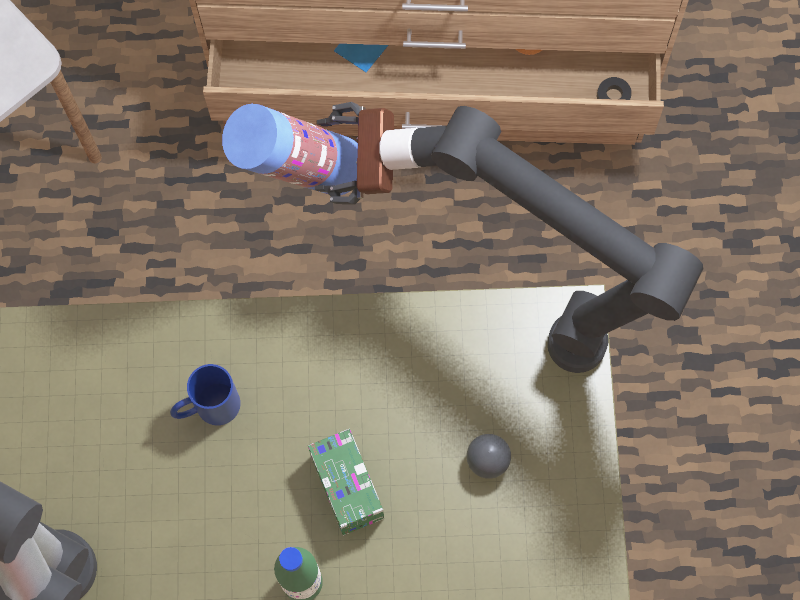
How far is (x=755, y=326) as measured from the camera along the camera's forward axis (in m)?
3.349

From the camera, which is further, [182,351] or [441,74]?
[441,74]

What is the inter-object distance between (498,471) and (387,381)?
0.750 ft

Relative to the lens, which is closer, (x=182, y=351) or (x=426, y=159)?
(x=426, y=159)

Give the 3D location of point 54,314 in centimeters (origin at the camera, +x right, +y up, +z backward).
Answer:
(-53.8, -2.3, -249.3)

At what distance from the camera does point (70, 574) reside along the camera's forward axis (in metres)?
2.259

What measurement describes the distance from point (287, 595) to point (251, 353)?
0.380m

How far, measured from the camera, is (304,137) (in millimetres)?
2175

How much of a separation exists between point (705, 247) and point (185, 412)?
4.655 feet

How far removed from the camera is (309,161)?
2193 millimetres

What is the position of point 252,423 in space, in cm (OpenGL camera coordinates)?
(-22.5, -18.8, -243.6)

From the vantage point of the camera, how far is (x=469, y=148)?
2.116 m

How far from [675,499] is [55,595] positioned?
155.9cm

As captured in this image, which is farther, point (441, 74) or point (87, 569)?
point (441, 74)

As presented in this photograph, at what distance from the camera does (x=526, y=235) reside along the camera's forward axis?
11.207 feet

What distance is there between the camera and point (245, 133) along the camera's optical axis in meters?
2.138

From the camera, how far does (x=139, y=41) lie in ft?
11.698
